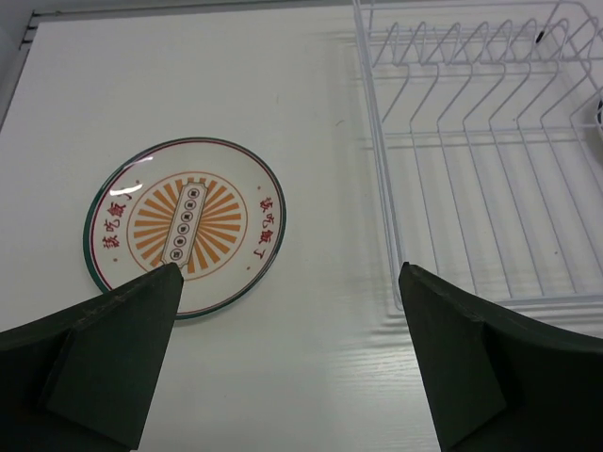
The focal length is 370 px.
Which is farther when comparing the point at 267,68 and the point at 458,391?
the point at 267,68

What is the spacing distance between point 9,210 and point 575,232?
0.60m

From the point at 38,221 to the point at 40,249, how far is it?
34 mm

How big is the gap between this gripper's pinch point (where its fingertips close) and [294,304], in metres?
0.20

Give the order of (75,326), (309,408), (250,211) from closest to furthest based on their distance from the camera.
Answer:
1. (75,326)
2. (309,408)
3. (250,211)

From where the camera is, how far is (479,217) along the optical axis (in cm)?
38.6

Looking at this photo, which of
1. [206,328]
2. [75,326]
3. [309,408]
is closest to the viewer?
[75,326]

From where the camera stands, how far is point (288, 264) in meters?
0.36

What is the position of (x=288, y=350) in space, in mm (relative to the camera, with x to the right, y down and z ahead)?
(-14, 111, 329)

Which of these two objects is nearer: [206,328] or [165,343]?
[165,343]

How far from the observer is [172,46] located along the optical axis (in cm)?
51.0

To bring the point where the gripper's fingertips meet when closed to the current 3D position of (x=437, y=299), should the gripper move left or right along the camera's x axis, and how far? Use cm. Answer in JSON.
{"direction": "right", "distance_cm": 4.5}

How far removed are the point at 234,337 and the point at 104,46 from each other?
45.1cm

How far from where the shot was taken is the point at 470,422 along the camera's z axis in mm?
87

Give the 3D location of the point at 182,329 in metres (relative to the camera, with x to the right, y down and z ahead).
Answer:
(-0.113, 0.095, 0.338)

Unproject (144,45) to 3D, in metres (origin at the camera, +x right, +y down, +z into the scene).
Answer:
(-0.224, -0.253, 0.512)

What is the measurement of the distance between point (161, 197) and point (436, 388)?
35.5cm

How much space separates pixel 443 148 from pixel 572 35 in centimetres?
27.9

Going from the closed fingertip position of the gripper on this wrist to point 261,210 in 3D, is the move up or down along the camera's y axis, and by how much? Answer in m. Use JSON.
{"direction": "up", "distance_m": 0.035}

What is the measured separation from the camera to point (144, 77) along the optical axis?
48.3cm

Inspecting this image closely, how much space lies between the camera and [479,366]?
8.2 centimetres

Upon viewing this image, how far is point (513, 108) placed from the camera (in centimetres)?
45.3

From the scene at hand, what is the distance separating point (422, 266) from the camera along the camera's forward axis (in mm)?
363

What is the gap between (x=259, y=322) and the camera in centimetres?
34.0

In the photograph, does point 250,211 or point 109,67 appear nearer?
point 250,211

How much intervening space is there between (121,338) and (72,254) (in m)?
0.33

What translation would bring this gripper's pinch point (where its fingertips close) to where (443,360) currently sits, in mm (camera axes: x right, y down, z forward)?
(46, 19, -46)
